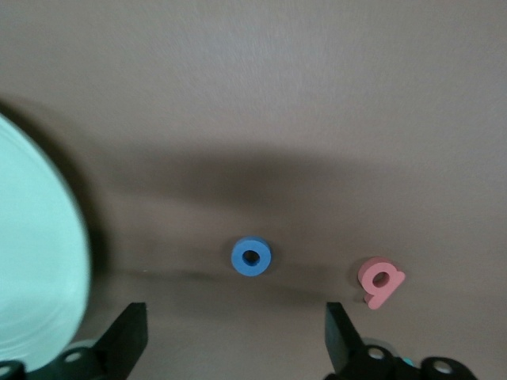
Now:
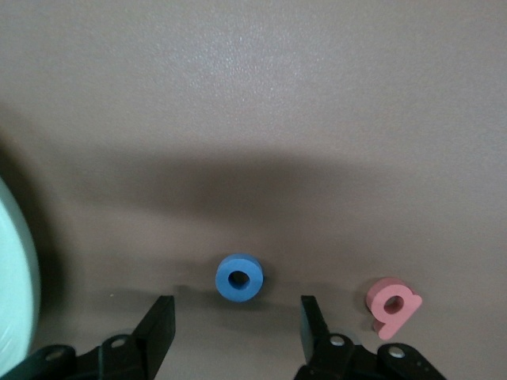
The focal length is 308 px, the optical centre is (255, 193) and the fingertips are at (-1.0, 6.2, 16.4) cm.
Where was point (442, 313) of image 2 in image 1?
[423, 288]
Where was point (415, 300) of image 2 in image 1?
[399, 276]
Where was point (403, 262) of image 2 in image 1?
[389, 244]
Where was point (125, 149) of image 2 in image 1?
[157, 149]
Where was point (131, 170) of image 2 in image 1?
[161, 167]
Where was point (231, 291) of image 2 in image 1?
[244, 267]
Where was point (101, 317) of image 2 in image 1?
[136, 288]
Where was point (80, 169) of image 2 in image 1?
[120, 166]
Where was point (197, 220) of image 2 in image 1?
[216, 208]
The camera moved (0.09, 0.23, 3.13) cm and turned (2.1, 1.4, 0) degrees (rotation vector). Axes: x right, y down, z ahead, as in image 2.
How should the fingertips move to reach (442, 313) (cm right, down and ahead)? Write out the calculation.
Same point in image 1: (423, 288)
Lens distortion: small
Corrected for the turn = (423, 288) rotated by (-2.1, -1.4, 0) degrees = (415, 299)
Parallax in x = 415 − 442 = -27 px
Pixels from centre = 415 − 255 = 160 px
Depth = (focal length × move right − pixels from centre × move ahead) ÷ parallax = (308 × 0.09 − 160 × 3.13) ÷ (-27) = (27.72 − 500.8) ÷ (-27) = -473.08 ÷ (-27) = 17.5 cm
Right of the camera = (x − centre x) × depth ÷ focal length = (442 − 255) × 17.5 ÷ 308 = 10.6 cm
Down from the camera = (y − centre y) × depth ÷ focal length = (313 − 193) × 17.5 ÷ 308 = 6.8 cm
From the fingertips = (right, down, depth) − fingertips = (10.6, 6.8, 17.5) − (-1.0, 6.2, 16.4) = (11.6, 0.6, 1.1) cm
Would closing now pinch that exact spot? no
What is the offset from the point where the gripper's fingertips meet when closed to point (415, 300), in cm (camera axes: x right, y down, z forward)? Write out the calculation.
Same point in image 1: (399, 276)
Lens distortion: small
Corrected for the turn = (399, 276) rotated by (-2.1, -1.4, 0) degrees = (391, 287)
Parallax in x = 391 − 415 = -24 px
Pixels from centre = 391 − 255 = 136 px
Depth = (focal length × move right − pixels from centre × move ahead) ÷ parallax = (308 × 0.09 − 136 × 3.13) ÷ (-24) = (27.72 − 425.68) ÷ (-24) = -397.96 ÷ (-24) = 16.6 cm
Right of the camera = (x − centre x) × depth ÷ focal length = (415 − 255) × 16.6 ÷ 308 = 8.6 cm
Down from the camera = (y − centre y) × depth ÷ focal length = (300 − 193) × 16.6 ÷ 308 = 5.8 cm
From the fingertips = (right, down, depth) − fingertips = (8.6, 5.8, 16.6) − (-1.0, 6.2, 16.4) = (9.6, -0.4, 0.2) cm
Would closing now pinch that exact spot? no
